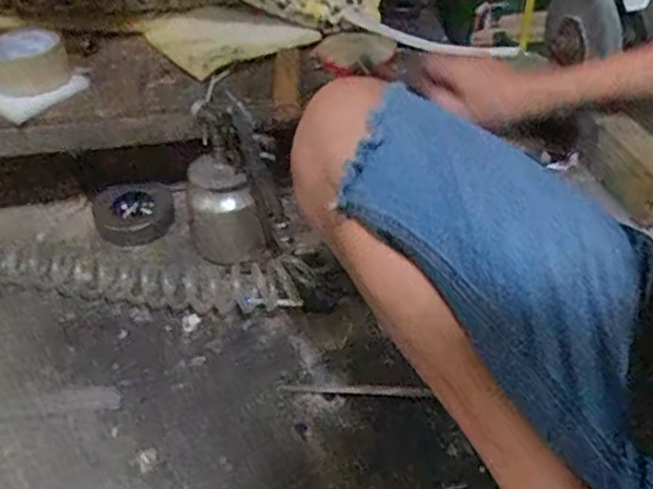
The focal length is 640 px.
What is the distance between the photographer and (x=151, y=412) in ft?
2.273

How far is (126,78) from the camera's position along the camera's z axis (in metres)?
0.854

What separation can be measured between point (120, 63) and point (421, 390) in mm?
585

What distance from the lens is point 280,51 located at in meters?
0.856

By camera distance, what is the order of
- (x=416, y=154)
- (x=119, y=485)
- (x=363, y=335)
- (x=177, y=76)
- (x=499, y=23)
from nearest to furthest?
(x=416, y=154)
(x=119, y=485)
(x=363, y=335)
(x=177, y=76)
(x=499, y=23)

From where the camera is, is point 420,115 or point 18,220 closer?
point 420,115

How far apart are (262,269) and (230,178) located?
12.1cm

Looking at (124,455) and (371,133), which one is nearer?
(371,133)

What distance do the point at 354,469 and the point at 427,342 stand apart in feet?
0.708

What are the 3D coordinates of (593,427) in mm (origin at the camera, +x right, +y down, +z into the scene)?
(165, 113, 395)

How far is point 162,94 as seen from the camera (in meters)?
0.824

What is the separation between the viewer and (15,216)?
36.30 inches

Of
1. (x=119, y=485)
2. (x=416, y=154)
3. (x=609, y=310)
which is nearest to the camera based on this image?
(x=609, y=310)

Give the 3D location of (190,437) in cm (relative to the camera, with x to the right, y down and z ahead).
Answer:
(-14.3, 20.2, 67.2)

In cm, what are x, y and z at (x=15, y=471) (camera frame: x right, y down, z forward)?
(-31.3, 22.8, 64.4)

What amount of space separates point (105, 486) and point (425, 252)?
41.7cm

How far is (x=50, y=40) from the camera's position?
0.837m

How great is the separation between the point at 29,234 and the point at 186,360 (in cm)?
32.4

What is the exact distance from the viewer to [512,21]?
1051 mm

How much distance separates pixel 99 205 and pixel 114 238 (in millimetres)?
58

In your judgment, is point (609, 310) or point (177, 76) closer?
point (609, 310)

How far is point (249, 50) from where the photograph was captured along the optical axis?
86.4 centimetres

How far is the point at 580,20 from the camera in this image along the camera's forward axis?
0.818m
